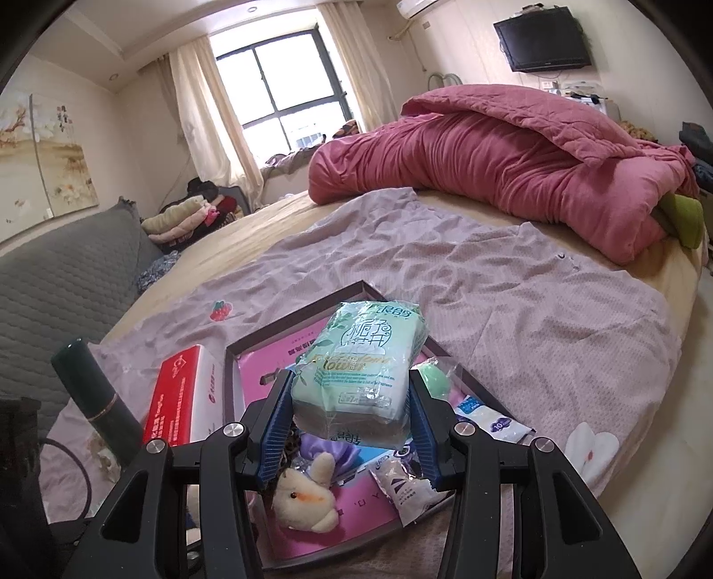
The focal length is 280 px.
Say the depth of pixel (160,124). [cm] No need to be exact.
190 cm

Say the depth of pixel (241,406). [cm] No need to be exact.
30 cm

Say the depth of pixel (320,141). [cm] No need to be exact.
276 cm

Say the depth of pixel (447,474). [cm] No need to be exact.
6 cm

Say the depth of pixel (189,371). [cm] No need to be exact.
26 cm

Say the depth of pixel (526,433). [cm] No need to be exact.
14 cm

